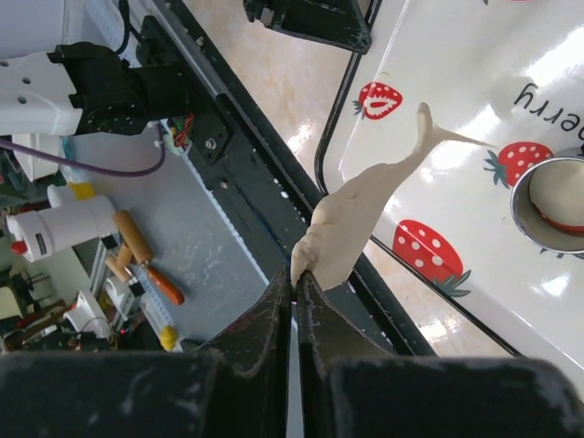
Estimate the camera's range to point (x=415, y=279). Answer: Point (x=415, y=279) sits about 35.7 cm away.
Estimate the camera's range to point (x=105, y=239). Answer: Point (x=105, y=239) sits about 81.7 cm away.
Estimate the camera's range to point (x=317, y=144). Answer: Point (x=317, y=144) sits about 39.2 cm away.
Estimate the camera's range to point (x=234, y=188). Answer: Point (x=234, y=188) sits about 49.8 cm away.
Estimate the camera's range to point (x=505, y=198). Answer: Point (x=505, y=198) sits about 28.0 cm away.
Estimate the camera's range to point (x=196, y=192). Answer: Point (x=196, y=192) sits about 56.5 cm away.
